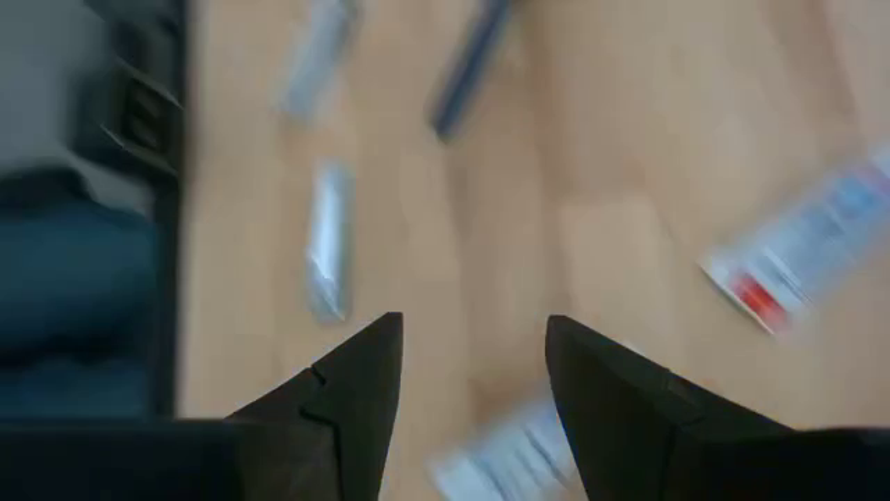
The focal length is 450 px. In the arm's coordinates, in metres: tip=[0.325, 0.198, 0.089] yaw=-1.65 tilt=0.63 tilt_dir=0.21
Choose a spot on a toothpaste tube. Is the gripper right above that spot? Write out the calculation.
Toothpaste tube: at (773, 272)
Spot straight below the gripper: (510, 345)
Gap right in the image ≈ 0.107 m
Gap up in the image ≈ 0.028 m
Image right, in the arm's axes = (cos(yaw), sin(yaw)) = (cos(-1.65), sin(-1.65)) = (-0.079, -0.997)
Image up, in the arm's axes = (-sin(yaw), cos(yaw)) = (0.997, -0.079)
Move = gap right × image right + gap up × image up = 0.107 × (-0.079, -0.997) + 0.028 × (0.997, -0.079) = (0.019, -0.109) m
New position = tip + move = (0.325, 0.198) + (0.019, -0.109) = (0.344, 0.089) m
Distance to move = √(0.019² + (-0.109)²) = 0.111 m
Lined up (within 0.02 m)? 0.111 ≥ 0.02, so no
